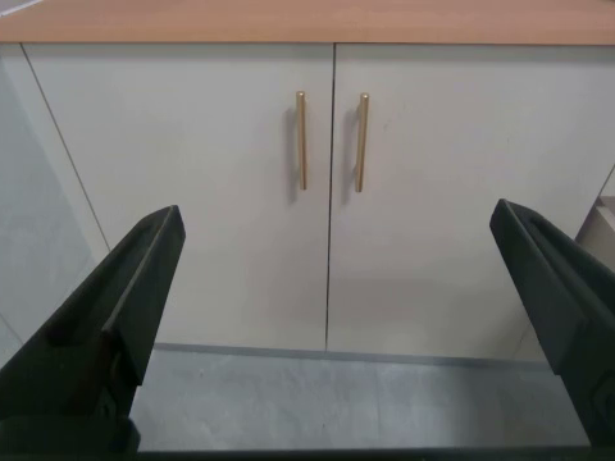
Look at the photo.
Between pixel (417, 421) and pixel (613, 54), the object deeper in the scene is pixel (417, 421).
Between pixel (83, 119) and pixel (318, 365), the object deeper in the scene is pixel (318, 365).
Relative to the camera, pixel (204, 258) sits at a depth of 0.774 metres.
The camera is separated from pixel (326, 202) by 0.675 metres.
